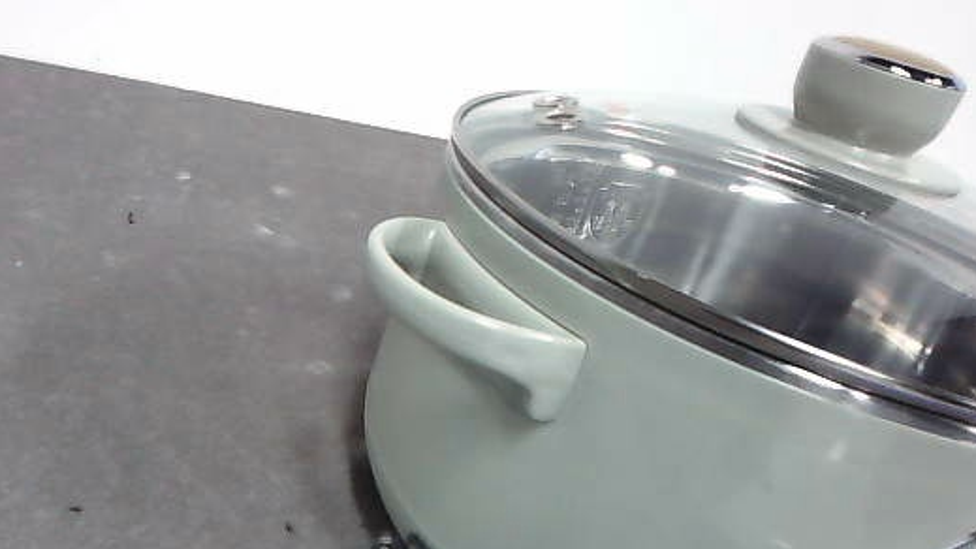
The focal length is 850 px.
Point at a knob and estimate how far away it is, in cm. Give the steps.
Position in the image: (877, 96)
Edges: (860, 144), (892, 46)
Apparent span = sqrt((892 - 860)**2 + (144 - 46)**2) = 103 px
Actual span ~ 3.1 cm
Depth = focal length * actual span / apparent span = 850 * 3.1 / 103 = 25.6 cm
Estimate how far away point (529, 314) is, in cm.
22.0
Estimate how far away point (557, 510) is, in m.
0.233
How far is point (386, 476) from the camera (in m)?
0.294
